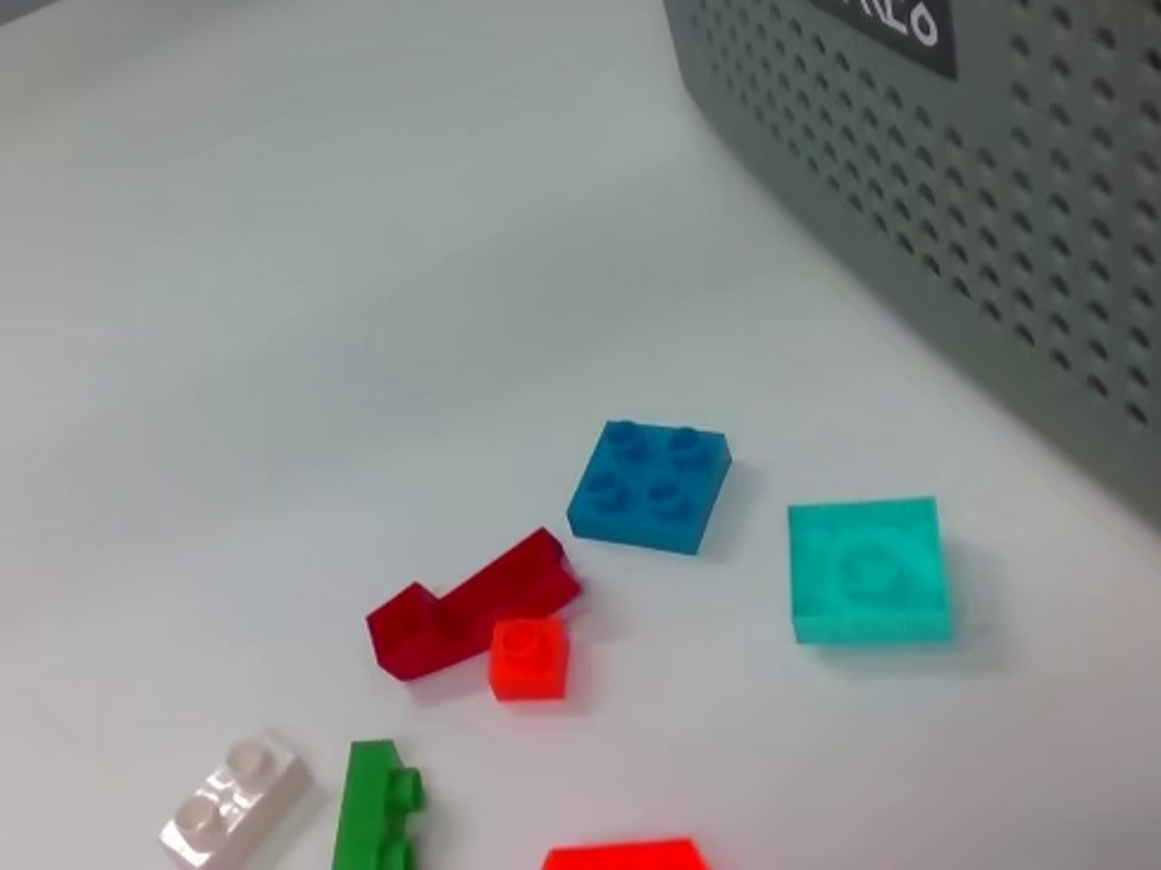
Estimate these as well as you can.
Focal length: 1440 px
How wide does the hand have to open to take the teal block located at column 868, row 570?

Roughly 3.2 cm

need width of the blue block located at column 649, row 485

Roughly 3.2 cm

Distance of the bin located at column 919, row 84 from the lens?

Roughly 30.1 cm

